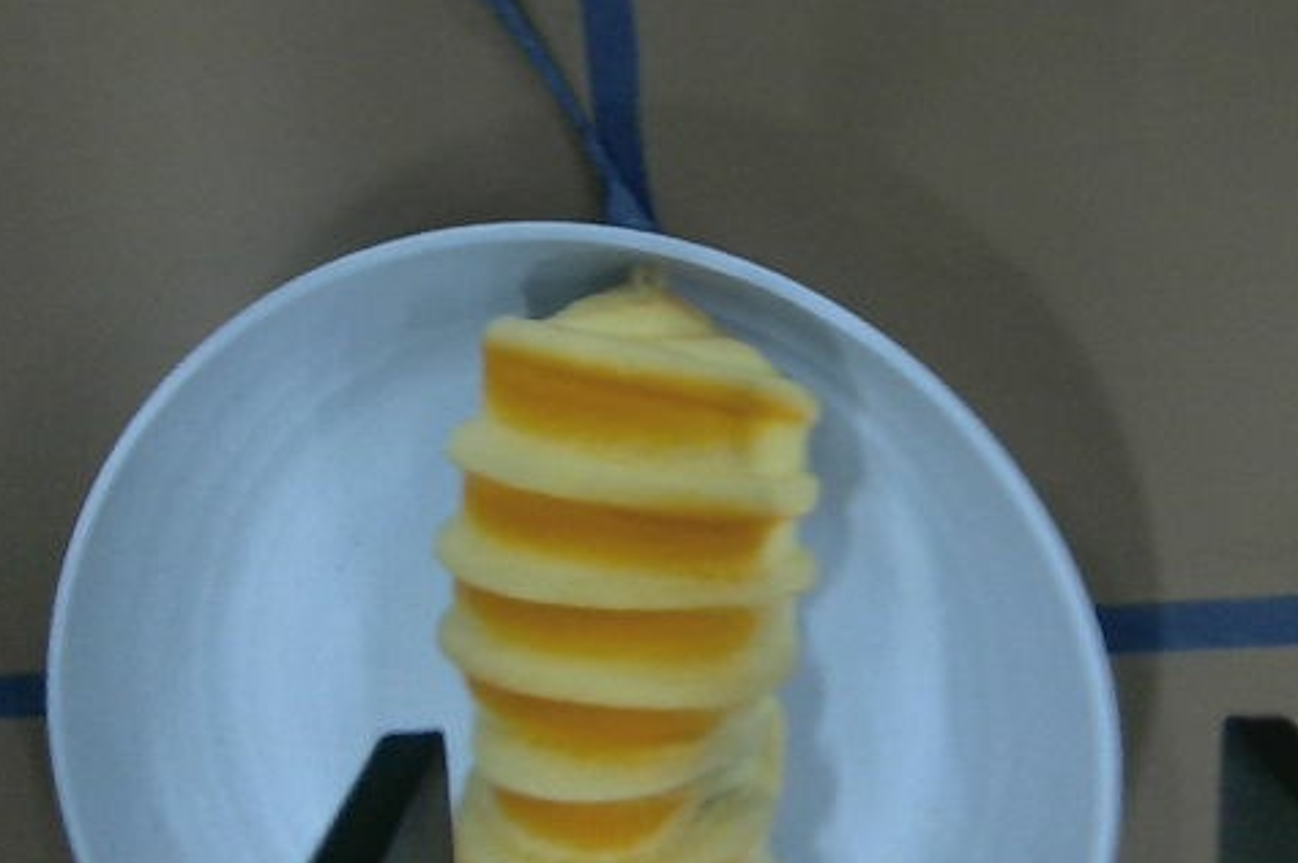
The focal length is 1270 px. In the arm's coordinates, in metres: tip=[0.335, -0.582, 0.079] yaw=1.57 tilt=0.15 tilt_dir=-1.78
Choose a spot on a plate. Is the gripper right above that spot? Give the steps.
Plate: pixel (250, 599)
Going straight down, the gripper lands at: (861, 564)
Offset right in the image: about -0.123 m
Offset up in the image: about -0.009 m
Image right, in the arm's axes = (cos(yaw), sin(yaw)) = (cos(1.57), sin(1.57)) = (0.001, 1.000)
Image up, in the arm's axes = (-sin(yaw), cos(yaw)) = (-1.000, 0.001)
Move = offset right * image right + offset up * image up = -0.123 * (0.001, 1.000) + (-0.009) * (-1.000, 0.001) = (0.009, -0.123) m
Goal = tip + move = (0.335, -0.582) + (0.009, -0.123) = (0.344, -0.705) m
Distance to move = sqrt(0.009^2 + (-0.123)^2) = 0.123 m
Lined up (within 0.02 m)? 0.123 >= 0.02, so no
